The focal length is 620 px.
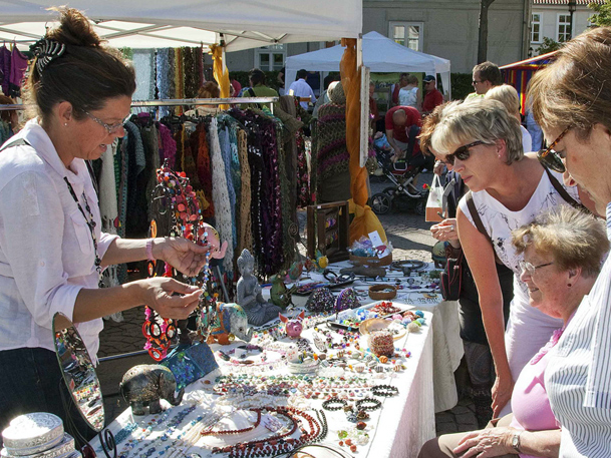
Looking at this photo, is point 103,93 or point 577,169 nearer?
point 577,169

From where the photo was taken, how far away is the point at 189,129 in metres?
4.42

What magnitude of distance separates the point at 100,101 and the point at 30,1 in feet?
7.77

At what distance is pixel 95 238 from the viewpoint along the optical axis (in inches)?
74.5

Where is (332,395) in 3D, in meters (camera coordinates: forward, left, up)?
(2.12, -0.09, -0.57)

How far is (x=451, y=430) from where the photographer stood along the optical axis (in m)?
3.29

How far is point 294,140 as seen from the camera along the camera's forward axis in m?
5.16

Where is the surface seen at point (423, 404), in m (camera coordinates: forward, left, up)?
(2.60, -0.50, -0.75)

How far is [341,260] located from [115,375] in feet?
5.51

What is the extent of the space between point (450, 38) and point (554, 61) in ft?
74.5

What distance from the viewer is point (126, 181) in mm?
4224

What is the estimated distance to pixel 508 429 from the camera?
1.88 meters

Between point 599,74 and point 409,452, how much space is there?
63.9 inches

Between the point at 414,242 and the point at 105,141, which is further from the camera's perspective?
the point at 414,242

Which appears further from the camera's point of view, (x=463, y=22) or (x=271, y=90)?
(x=463, y=22)

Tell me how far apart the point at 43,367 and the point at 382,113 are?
43.5 ft

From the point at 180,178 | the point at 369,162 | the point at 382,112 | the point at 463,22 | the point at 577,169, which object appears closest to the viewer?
the point at 577,169

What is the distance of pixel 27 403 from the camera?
166 cm

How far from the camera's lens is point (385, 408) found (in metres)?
2.03

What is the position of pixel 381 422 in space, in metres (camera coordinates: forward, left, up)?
(1.94, -0.24, -0.61)

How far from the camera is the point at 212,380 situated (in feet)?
7.37

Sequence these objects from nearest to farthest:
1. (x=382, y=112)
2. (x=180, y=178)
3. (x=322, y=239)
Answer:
(x=180, y=178), (x=322, y=239), (x=382, y=112)

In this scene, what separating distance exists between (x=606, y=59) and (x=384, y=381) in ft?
5.04
